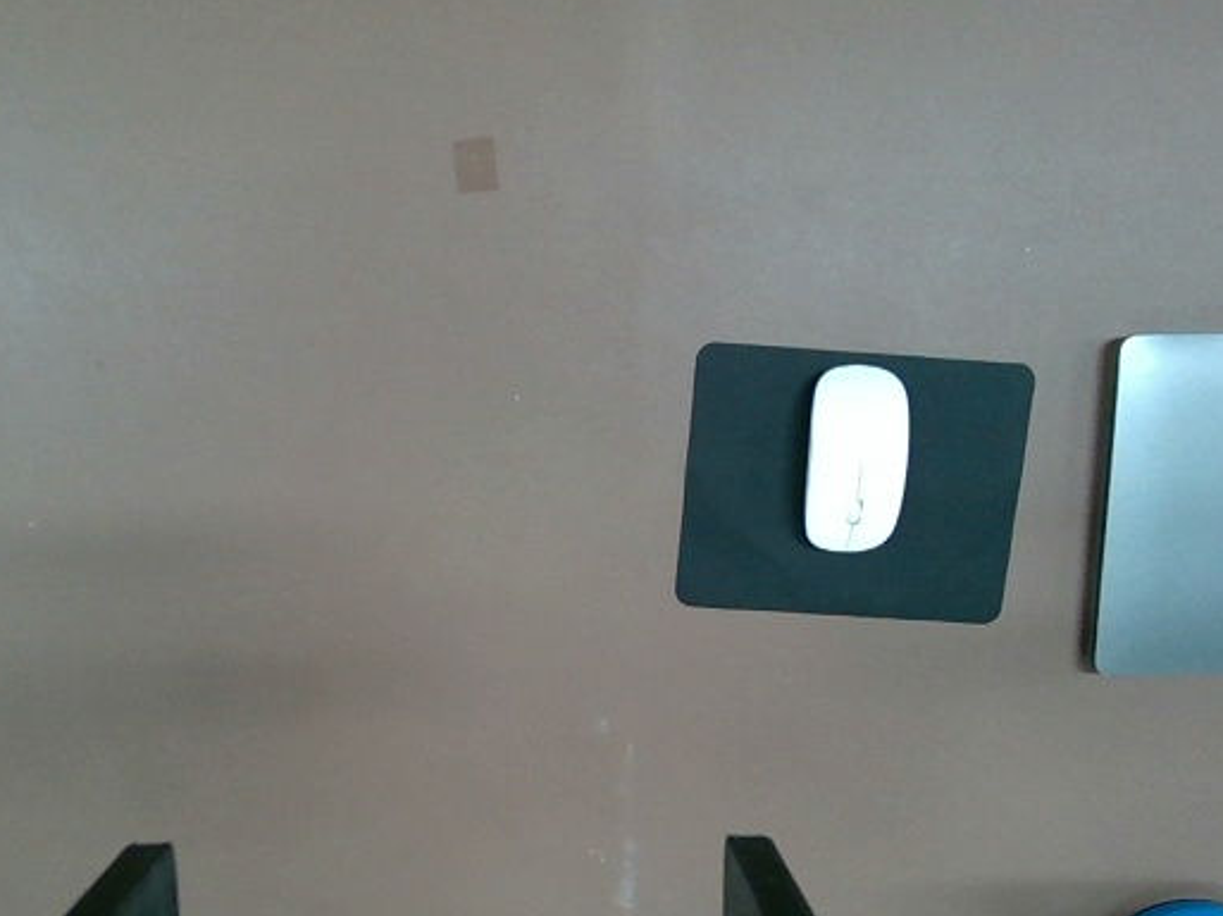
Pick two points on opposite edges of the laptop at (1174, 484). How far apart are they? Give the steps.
Actual size ≈ 21.2 cm
Edges: (1174, 335), (1174, 673)
Size in pixels = 673 − 335 = 338 px
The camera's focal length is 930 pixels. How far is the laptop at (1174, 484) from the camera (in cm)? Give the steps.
Distance from the camera = focal length × actual size ÷ size in pixels = 930 × 21.2 ÷ 338 = 58.3 cm
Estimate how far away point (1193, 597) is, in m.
0.57
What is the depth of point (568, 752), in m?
0.59
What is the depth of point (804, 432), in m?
0.56
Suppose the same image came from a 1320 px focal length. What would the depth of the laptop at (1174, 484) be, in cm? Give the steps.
Distance from the camera = focal length × actual size ÷ size in pixels = 1320 × 21.2 ÷ 338 = 82.8 cm
